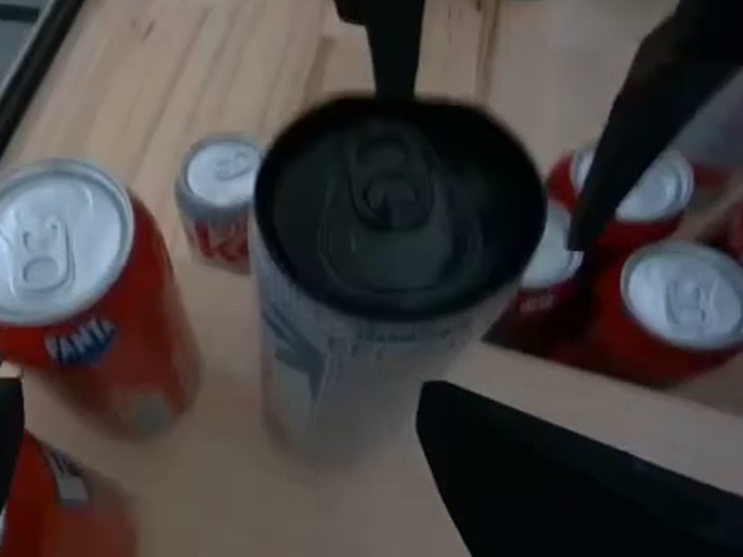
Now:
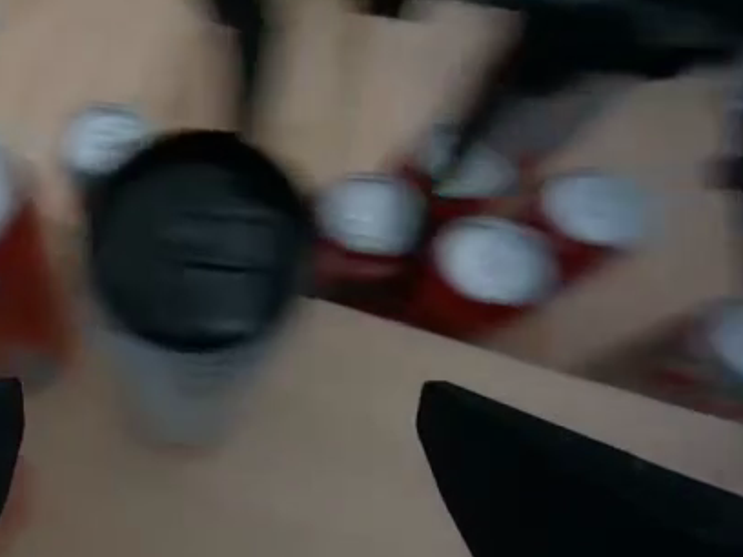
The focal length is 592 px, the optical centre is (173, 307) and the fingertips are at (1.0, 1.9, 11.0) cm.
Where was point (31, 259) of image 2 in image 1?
[155, 303]
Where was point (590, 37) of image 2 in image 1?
out of view
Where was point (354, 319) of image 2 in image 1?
[512, 359]
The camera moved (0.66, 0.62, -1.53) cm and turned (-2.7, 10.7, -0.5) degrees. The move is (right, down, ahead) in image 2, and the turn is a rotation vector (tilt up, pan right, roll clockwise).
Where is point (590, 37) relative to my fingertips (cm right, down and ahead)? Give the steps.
In image 1: out of view, so can't triangulate
Depth by eye ≈ 15.0 cm
Right of the camera ≈ 10.8 cm
Down from the camera ≈ -7.0 cm
From the fingertips = (right, down, depth) − fingertips = (10.8, -7.0, 15.0) − (1.0, 1.9, 11.0) = (9.8, -8.9, 4.0) cm
If I closed now, would that point be between the fingertips? no
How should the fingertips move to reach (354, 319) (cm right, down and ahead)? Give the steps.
In image 1: (512, 359)
Lens distortion: small, but the shift is too small to rely on once the turn is undone
Depth by eye ≈ 28.8 cm
Right of the camera = (x − centre x) × depth ÷ focal length = (354 − 173) × 28.8 ÷ 592 = 8.8 cm
Down from the camera = (y − centre y) × depth ÷ focal length = (319 − 307) × 28.8 ÷ 592 = 0.6 cm
From the fingertips = (right, down, depth) − fingertips = (8.8, 0.6, 28.8) − (1.0, 1.9, 11.0) = (7.8, -1.3, 17.8) cm
If I closed now, would that point be between the fingertips? no
